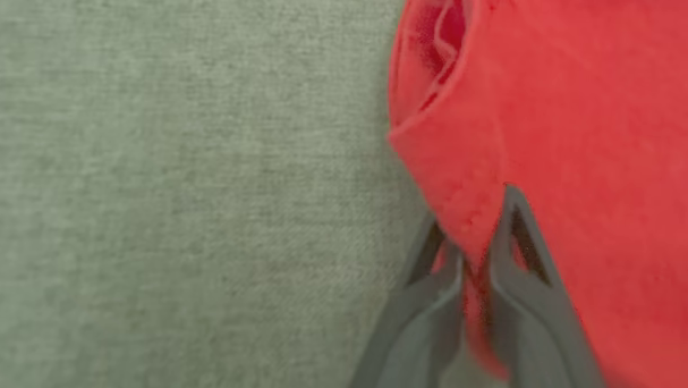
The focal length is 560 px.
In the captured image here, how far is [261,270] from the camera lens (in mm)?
102

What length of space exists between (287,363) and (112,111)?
0.057 m

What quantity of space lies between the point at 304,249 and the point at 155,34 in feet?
0.178

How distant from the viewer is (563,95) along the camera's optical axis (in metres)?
0.109

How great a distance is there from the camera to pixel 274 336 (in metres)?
0.099

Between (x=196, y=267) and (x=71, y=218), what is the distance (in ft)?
0.075

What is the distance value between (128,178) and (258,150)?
22mm

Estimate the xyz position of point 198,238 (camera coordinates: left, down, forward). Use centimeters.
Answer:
(2.4, 0.8, 10.4)

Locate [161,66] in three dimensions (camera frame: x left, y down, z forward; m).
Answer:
(0.035, -0.025, 0.117)

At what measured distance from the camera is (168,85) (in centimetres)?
11.5

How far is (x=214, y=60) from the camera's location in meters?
0.117

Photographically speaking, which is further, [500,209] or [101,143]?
[101,143]

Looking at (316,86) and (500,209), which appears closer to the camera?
(500,209)

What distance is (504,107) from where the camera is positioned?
0.106m

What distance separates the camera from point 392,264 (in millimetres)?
102

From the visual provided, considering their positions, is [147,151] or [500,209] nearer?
[500,209]

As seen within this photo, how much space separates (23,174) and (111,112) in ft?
0.057

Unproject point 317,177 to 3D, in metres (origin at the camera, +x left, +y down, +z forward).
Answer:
(0.005, -0.003, 0.108)

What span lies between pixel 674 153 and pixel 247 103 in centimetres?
8.8

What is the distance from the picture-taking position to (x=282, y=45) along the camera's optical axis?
0.119m

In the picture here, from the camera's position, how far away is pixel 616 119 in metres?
0.108
